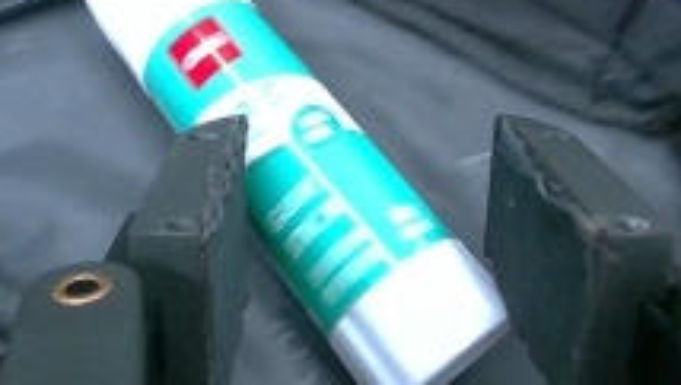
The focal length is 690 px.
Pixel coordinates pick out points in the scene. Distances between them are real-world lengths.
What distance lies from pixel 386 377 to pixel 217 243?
3.5cm

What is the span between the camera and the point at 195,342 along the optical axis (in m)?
0.070

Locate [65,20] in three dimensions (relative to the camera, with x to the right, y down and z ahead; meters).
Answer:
(-0.060, -0.038, 0.146)

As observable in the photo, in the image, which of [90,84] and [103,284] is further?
[90,84]

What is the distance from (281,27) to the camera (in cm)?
14.3

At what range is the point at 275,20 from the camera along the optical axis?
0.472 feet

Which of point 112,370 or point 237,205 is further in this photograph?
point 237,205

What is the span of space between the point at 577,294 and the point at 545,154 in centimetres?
2.0

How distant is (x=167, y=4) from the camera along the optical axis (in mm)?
119

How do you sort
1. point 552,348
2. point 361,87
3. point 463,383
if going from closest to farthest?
point 552,348, point 463,383, point 361,87

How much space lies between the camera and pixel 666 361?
0.223ft

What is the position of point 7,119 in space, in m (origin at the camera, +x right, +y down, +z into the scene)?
(-0.066, -0.015, 0.135)

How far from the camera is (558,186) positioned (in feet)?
0.257

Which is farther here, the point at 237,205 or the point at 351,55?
the point at 351,55

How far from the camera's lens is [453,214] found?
0.125 m

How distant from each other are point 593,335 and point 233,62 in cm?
6.9

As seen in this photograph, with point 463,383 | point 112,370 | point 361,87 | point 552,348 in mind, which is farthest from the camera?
point 361,87

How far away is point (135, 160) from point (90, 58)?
2.8 centimetres

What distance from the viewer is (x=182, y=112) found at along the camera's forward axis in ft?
0.378

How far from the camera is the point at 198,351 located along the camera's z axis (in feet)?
0.229

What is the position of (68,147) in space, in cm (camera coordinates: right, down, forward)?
(-5.3, -0.9, 13.1)

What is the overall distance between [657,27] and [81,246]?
0.107m
